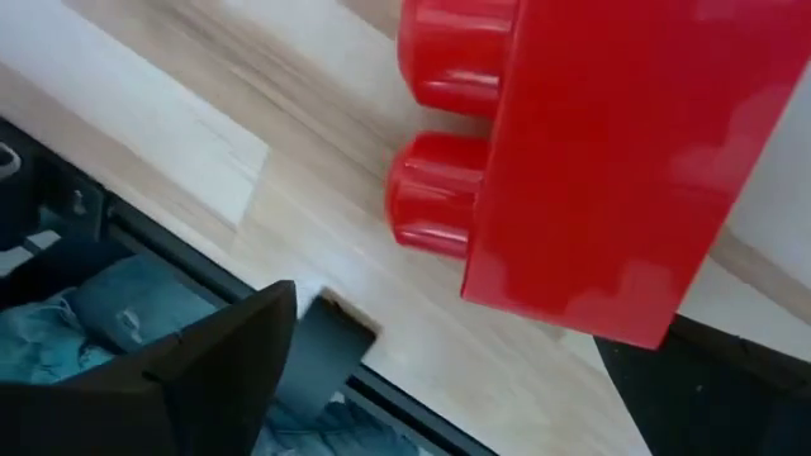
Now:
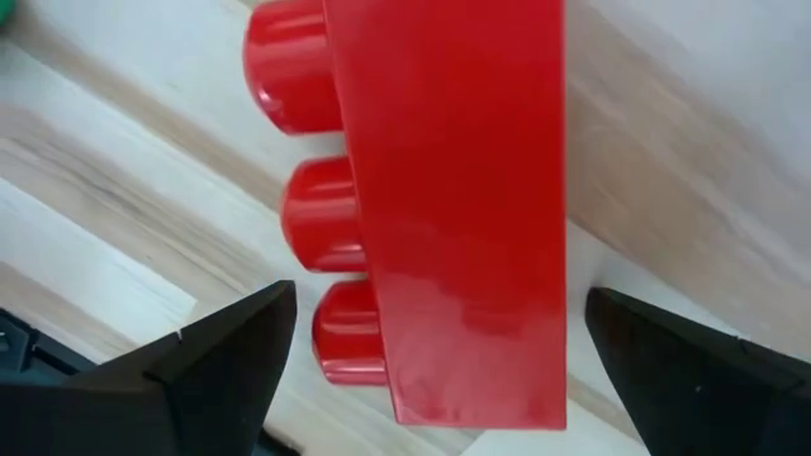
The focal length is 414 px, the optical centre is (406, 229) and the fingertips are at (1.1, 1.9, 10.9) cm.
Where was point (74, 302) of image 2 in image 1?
[147, 158]
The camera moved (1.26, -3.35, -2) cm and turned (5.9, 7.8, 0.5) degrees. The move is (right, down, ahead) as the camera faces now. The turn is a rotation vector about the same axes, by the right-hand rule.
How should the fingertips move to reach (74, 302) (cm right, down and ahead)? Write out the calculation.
In image 1: (147, 158)
Lens distortion: small
With the camera's turn undone = (147, 158) rotated by (-5.9, -7.8, -0.5) degrees = (64, 199)
Disparity in y = 199 - 302 = -103 px
Pixels from centre = 199 - 229 = -30 px
Depth = (focal length · move down - pixels from centre · move ahead) / disparity = (414 · (-3.35) - (-30) · (-2)) / (-103) = (-1386.9 - 60) / (-103) = -1446.9 / (-103) = 14.0 cm
Right of the camera ≈ -11.4 cm
Down from the camera ≈ 2.5 cm
From the fingertips = (right, down, depth) - fingertips = (-11.4, 2.5, 14.0) - (1.1, 1.9, 10.9) = (-12.5, 0.6, 3.1) cm
Between the fingers? no
